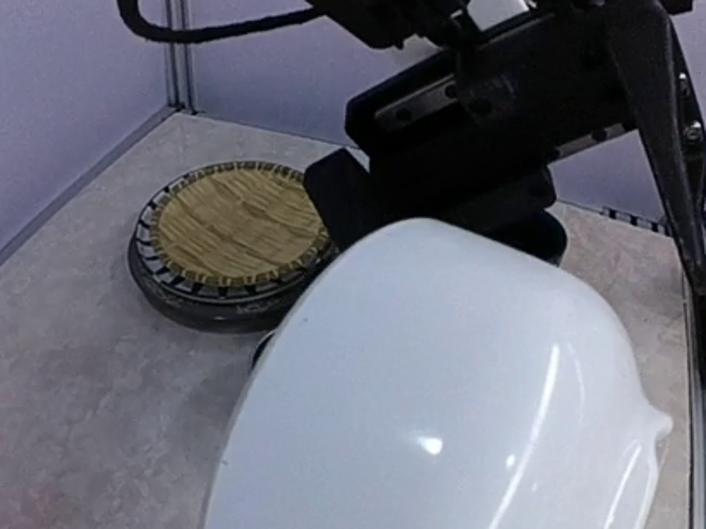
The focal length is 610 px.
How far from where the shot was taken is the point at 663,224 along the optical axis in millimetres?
754

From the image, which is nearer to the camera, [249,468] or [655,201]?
[249,468]

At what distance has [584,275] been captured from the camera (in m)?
0.614

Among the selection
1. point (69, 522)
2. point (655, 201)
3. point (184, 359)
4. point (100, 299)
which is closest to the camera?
point (69, 522)

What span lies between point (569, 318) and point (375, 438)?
3.3 centimetres

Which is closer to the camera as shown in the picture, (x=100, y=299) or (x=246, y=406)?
(x=246, y=406)

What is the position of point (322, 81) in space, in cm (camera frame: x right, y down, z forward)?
(-4.4, -25.3, 81.7)

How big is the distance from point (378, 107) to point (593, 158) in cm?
62.6

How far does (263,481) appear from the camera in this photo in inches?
2.90

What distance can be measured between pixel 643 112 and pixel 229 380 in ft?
1.352

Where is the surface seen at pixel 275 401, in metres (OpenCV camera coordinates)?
(-0.010, 0.018, 0.077)

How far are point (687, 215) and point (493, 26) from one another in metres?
0.091

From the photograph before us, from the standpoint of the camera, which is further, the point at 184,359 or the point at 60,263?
the point at 60,263

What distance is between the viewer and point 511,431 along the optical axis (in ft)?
0.234

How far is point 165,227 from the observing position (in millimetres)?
575

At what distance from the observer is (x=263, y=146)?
2.524 feet

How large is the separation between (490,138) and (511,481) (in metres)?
0.148

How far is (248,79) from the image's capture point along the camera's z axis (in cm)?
85.7

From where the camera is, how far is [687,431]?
0.465 meters

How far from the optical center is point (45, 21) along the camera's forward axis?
1.938 ft

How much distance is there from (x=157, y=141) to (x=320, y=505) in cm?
77.3

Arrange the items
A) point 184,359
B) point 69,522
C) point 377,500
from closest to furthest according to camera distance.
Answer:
point 377,500 → point 69,522 → point 184,359

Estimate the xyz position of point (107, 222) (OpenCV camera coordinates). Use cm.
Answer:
(-27.3, -5.0, 64.0)
